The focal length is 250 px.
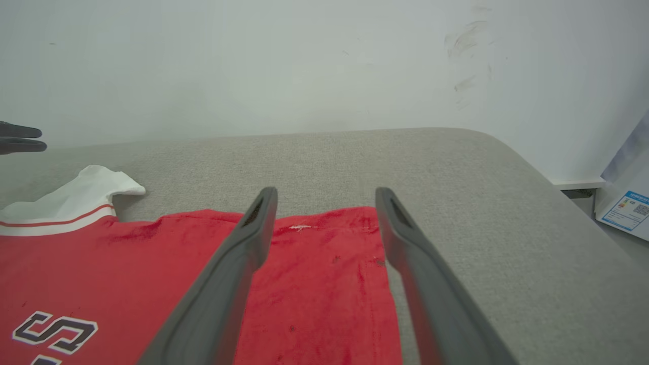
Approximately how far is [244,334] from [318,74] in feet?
1.577

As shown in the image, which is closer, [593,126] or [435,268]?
[435,268]

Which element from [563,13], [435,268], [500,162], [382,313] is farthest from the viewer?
[563,13]

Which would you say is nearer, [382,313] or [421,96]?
[382,313]

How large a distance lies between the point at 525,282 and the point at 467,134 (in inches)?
10.98

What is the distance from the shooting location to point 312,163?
0.333 m

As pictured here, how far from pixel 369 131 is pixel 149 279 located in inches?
14.22

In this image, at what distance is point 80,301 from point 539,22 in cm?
78.5

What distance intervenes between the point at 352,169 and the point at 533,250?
0.661 ft

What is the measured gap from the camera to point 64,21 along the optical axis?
44.9 centimetres

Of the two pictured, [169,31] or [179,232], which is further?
[169,31]

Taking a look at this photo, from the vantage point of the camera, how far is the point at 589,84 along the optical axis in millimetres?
525

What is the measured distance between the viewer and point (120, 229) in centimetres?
24.6

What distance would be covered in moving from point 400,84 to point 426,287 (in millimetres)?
538

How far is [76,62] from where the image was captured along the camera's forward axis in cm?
49.3

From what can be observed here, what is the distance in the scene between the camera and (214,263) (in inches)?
2.76

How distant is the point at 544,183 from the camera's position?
30.9 cm

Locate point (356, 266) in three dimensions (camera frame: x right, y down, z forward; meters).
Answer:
(0.028, 0.073, 0.206)

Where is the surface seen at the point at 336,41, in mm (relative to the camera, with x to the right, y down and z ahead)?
(26, -269, 482)

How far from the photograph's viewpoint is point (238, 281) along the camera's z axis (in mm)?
68

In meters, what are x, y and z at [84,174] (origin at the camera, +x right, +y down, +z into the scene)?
(-0.313, -0.007, 0.314)

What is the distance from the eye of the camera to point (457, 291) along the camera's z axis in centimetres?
6.4

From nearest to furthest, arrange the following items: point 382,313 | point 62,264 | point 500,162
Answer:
1. point 382,313
2. point 62,264
3. point 500,162
